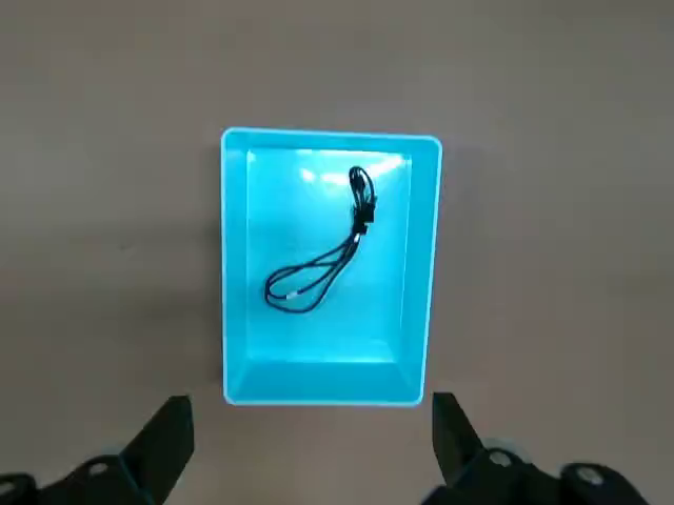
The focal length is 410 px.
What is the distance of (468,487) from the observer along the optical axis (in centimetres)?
8.4

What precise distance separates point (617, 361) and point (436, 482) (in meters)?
0.329

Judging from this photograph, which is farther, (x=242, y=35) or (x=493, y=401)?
(x=493, y=401)

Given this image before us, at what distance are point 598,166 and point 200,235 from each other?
550 mm

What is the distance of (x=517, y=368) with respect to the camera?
0.599 metres

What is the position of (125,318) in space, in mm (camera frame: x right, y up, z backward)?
(-293, -88, -558)

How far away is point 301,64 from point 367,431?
521 millimetres

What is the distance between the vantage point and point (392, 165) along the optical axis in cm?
54.4

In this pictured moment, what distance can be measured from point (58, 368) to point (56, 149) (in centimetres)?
29.9

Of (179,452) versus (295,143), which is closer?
(179,452)

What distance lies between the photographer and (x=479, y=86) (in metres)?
0.531

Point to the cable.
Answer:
(362,215)

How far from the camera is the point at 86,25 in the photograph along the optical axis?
19.53 inches

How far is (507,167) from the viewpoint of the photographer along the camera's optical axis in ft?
1.805

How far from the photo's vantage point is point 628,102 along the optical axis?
543 millimetres

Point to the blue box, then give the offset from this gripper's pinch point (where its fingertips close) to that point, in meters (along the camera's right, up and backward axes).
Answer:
[326,381], offset (-0.007, -0.114, -0.386)

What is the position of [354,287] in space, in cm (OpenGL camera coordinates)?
(2.2, -4.7, -56.9)

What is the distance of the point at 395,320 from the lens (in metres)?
0.579

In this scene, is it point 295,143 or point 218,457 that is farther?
point 218,457
